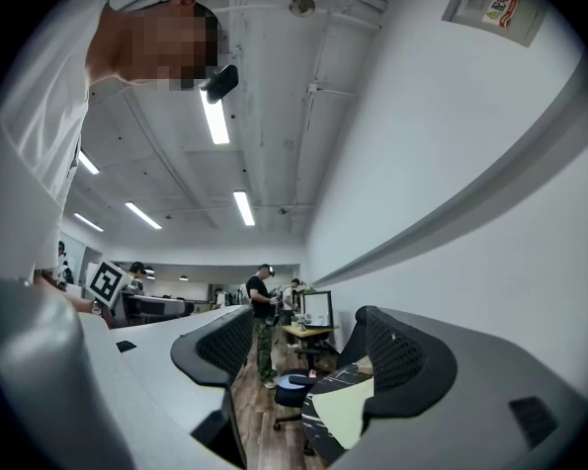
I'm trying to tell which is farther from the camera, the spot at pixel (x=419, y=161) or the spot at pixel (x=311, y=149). The spot at pixel (x=311, y=149) is the farther one.
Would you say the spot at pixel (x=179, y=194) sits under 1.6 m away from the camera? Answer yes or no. No
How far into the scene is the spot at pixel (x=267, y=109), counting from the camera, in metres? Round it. Roughly 1.6 m.
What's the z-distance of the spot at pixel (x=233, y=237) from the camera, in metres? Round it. 4.4 m, roughly.
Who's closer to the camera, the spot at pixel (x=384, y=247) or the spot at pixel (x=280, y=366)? The spot at pixel (x=384, y=247) is in front.
